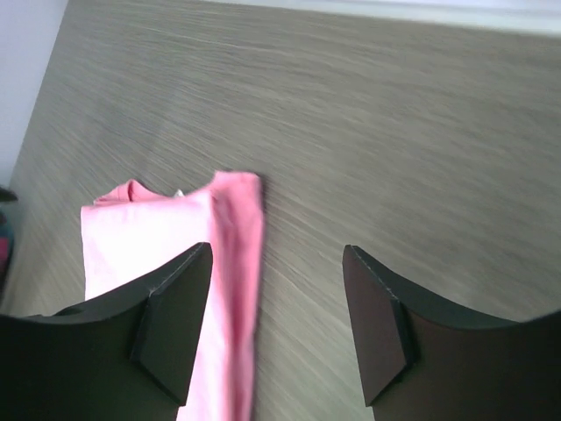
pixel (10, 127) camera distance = 70.6 cm
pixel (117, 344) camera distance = 6.5 cm
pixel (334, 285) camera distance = 23.4 cm
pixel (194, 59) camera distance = 37.0 cm
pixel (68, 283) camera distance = 47.8 cm
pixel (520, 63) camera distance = 18.6 cm
